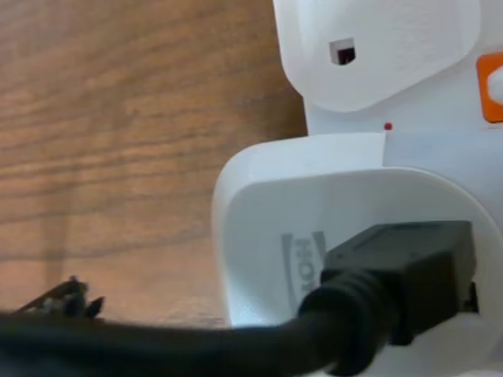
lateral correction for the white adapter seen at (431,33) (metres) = right: 0.03
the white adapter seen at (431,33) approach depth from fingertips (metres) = 0.03
